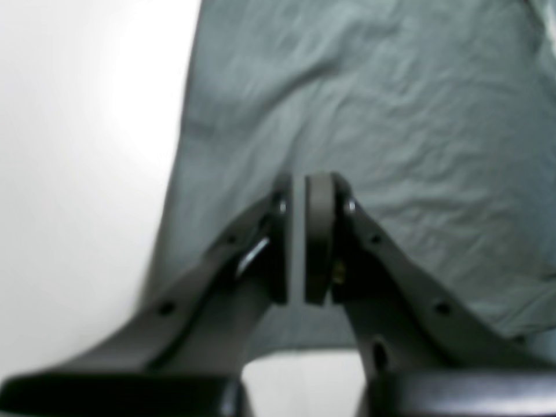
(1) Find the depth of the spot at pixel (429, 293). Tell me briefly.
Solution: It's about 6.3 centimetres away.
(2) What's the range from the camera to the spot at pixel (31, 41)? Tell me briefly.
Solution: It's roughly 14.7 centimetres from the lens.
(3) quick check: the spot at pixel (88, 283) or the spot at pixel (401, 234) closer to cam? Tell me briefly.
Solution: The spot at pixel (88, 283) is nearer.
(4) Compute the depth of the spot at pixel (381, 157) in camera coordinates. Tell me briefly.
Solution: The depth is 25.2 centimetres.
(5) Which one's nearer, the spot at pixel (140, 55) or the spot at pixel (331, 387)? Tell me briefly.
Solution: The spot at pixel (140, 55) is closer to the camera.
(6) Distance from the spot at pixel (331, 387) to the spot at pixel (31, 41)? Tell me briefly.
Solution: That's roughly 25.1 centimetres.
